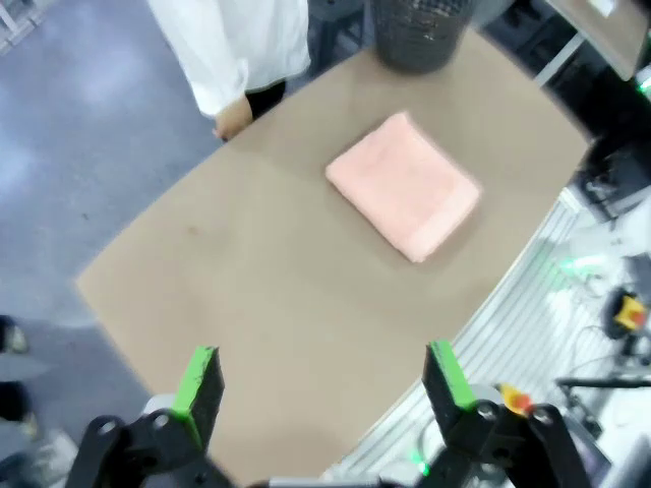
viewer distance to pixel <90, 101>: 166.5 centimeters
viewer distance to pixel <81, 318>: 140.6 centimeters
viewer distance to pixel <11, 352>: 129.5 centimeters
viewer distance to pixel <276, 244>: 67.9 centimeters
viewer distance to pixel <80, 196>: 153.6 centimeters
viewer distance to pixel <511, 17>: 212.9 centimeters
